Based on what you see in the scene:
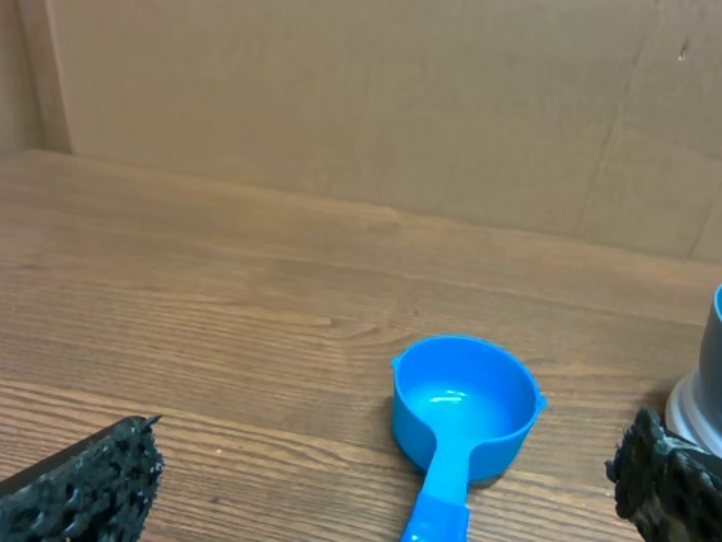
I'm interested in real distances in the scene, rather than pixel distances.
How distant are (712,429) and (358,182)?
456 mm

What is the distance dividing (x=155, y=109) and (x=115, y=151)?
9.0 cm

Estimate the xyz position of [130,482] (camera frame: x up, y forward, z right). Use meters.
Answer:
(-0.038, 0.090, -0.041)

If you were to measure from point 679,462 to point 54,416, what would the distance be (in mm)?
330

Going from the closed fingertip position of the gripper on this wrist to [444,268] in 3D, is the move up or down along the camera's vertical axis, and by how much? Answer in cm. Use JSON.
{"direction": "up", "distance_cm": 3.6}

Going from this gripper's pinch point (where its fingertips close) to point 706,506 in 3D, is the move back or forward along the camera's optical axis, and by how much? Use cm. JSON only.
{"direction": "back", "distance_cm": 2.5}

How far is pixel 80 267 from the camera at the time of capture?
0.44 m

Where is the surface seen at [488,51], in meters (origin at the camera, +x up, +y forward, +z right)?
(0.237, 0.518, 0.138)

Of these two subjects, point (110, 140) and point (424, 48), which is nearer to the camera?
point (424, 48)

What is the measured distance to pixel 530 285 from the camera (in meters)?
0.48

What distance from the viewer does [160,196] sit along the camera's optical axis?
58.6 cm

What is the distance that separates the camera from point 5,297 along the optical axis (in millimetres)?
399

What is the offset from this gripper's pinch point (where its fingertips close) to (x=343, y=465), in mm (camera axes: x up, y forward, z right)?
(-79, 190, -16)

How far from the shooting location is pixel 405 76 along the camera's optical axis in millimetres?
547

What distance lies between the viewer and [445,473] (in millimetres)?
231

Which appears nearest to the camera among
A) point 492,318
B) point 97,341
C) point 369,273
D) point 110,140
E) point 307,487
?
point 307,487

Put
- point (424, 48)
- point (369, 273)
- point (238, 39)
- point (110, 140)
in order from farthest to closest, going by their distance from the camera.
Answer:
point (110, 140)
point (238, 39)
point (424, 48)
point (369, 273)

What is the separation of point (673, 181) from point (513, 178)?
185 mm

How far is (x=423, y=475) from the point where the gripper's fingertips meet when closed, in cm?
20.8

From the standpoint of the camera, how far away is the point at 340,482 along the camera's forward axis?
0.903ft

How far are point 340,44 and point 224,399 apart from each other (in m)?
0.41

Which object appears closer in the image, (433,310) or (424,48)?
(433,310)

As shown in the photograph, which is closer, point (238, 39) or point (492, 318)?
point (492, 318)

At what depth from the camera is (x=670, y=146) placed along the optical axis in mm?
527

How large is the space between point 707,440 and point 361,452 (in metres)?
0.21

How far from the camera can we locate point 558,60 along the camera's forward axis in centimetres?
50.9

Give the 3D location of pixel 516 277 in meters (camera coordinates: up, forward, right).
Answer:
(-0.007, 0.494, 0.161)
